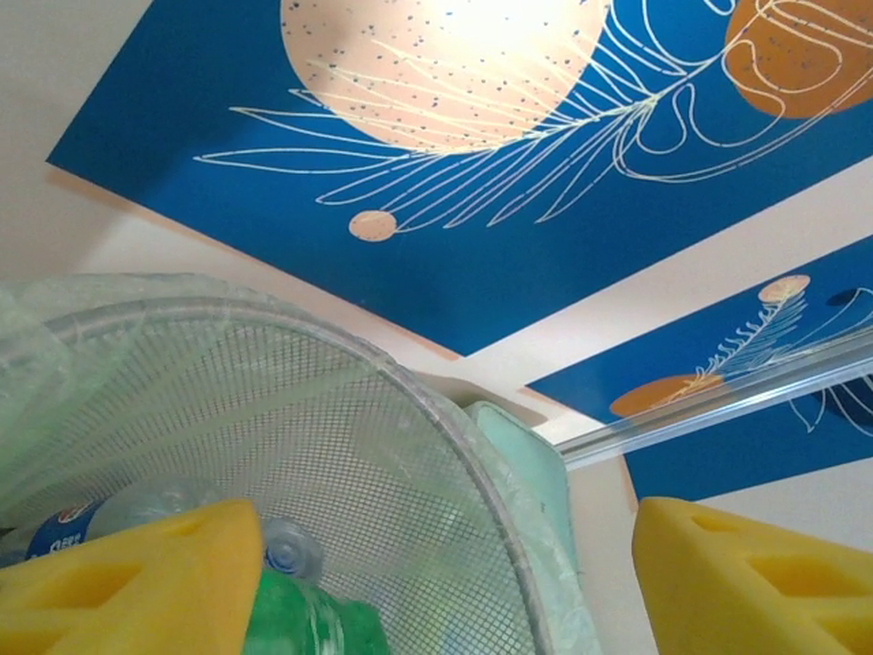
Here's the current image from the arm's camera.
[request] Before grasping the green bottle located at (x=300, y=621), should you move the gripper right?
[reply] no
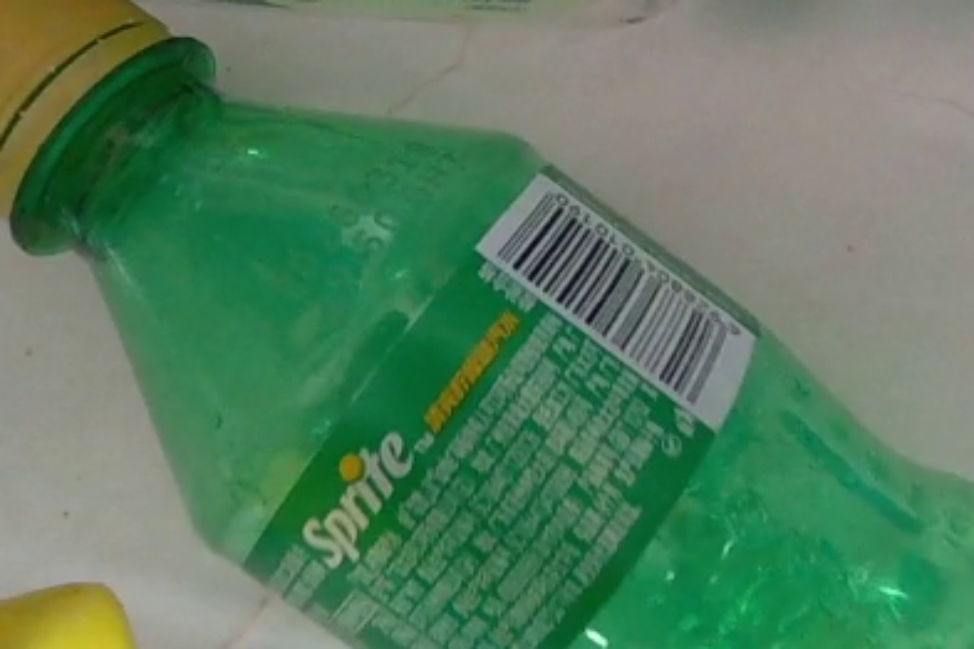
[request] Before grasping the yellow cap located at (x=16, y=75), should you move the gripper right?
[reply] no
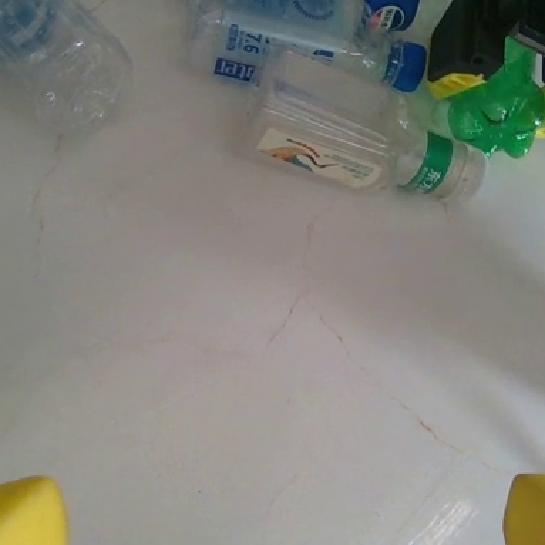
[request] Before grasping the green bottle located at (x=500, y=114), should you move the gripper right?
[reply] yes
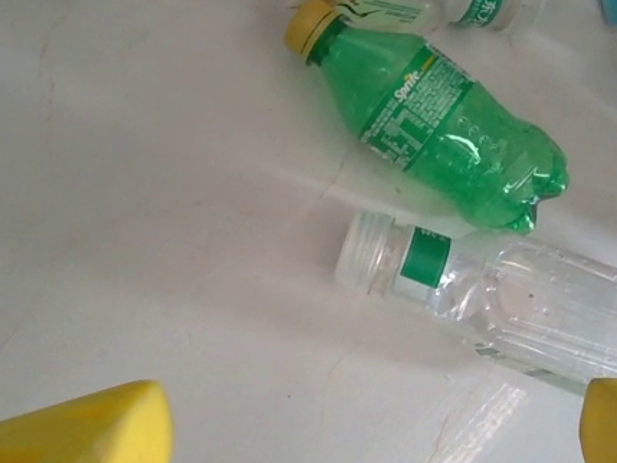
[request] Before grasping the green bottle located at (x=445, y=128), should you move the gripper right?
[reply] yes
